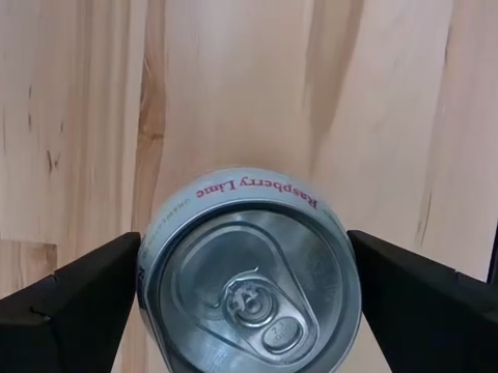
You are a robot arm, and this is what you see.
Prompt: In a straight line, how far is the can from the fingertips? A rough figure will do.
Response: approximately 2 cm

